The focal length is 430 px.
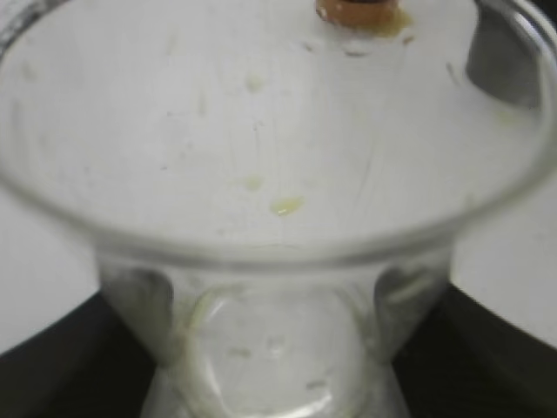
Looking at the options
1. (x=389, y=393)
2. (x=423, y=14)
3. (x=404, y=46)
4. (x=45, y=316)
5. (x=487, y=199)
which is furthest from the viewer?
(x=423, y=14)

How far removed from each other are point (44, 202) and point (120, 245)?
1.62 inches

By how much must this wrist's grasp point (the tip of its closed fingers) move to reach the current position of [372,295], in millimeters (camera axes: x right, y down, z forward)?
(29, 6, 9)

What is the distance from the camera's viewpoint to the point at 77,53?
24.3cm

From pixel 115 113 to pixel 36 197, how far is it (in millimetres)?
55

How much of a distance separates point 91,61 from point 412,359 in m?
0.22

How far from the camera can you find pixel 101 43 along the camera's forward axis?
0.25 metres

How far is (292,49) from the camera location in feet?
0.77

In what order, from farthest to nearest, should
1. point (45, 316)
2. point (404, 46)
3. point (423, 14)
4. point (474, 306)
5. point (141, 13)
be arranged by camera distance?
point (141, 13) → point (423, 14) → point (404, 46) → point (45, 316) → point (474, 306)

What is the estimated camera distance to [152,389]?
0.12 metres

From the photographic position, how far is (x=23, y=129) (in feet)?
0.65

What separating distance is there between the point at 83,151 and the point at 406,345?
152mm

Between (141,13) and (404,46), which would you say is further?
(141,13)

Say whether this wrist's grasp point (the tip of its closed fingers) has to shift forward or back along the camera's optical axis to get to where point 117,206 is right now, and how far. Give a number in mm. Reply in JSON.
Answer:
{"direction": "forward", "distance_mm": 43}

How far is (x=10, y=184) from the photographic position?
0.17m

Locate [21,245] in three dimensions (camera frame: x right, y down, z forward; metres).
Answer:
(-0.091, 0.018, 0.151)

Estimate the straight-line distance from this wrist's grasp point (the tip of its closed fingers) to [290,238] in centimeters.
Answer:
3.3

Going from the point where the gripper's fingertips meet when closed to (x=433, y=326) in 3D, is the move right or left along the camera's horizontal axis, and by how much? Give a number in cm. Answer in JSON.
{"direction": "right", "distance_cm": 3.3}

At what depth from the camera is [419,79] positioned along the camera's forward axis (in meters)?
0.21

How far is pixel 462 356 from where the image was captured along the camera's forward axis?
0.08 metres

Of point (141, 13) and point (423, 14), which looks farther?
point (141, 13)

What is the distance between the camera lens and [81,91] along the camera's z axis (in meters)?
0.22

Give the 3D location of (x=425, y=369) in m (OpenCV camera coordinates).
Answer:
(0.031, 0.038, 0.093)

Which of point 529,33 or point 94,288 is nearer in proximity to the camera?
point 94,288

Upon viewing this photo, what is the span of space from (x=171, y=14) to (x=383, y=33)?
5.16 inches

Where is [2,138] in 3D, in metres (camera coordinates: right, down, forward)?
(-0.126, -0.024, 0.195)

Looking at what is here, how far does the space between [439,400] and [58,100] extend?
208mm
